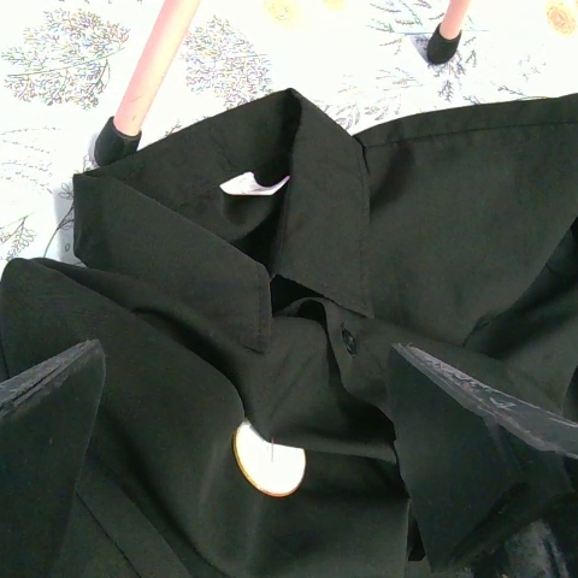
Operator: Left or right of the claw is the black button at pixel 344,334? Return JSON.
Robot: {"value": "right"}
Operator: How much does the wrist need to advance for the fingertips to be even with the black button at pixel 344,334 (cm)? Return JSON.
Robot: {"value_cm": 7.2}
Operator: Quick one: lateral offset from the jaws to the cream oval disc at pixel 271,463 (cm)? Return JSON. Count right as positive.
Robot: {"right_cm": 1.2}
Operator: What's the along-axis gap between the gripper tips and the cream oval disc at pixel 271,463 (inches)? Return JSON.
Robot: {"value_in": 0.7}
